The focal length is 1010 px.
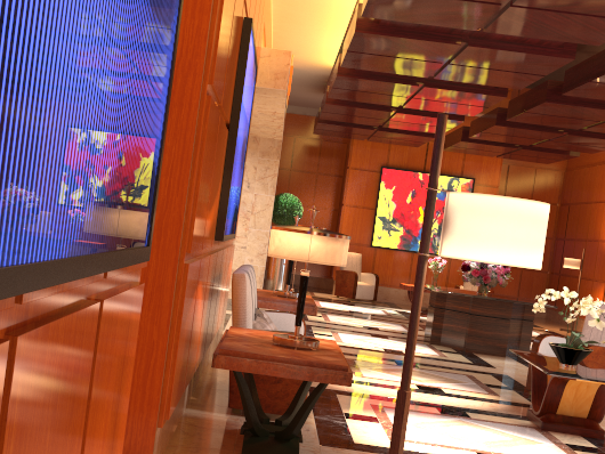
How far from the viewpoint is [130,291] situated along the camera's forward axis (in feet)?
9.20

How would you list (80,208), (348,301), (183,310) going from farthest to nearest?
(348,301) → (183,310) → (80,208)

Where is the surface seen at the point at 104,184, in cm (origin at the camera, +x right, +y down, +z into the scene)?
(-37, -8, 186)

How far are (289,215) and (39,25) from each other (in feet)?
58.5

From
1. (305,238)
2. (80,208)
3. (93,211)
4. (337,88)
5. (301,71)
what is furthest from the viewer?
(301,71)

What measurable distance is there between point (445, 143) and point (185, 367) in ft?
51.6

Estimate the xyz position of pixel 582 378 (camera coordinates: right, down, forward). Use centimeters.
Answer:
(199, 108, 734)

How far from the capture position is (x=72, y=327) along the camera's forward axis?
6.57ft

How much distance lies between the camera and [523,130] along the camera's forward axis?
52.9 feet

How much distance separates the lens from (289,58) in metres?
10.9

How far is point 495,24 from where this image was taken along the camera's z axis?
9.03m

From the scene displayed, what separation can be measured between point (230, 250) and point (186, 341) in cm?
402

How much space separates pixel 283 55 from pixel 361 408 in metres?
4.61

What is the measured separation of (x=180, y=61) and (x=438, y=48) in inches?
241

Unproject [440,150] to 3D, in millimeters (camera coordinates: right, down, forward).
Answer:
(402, -226, 3014)

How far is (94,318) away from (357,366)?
26.3 ft

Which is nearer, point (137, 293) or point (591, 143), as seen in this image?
point (137, 293)

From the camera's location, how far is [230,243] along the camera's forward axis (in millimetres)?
9560

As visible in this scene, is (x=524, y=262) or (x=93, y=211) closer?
(x=93, y=211)

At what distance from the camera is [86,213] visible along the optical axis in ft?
5.63

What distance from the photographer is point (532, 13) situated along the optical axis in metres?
8.47

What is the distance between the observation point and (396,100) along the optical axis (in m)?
14.6

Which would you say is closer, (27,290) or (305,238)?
(27,290)
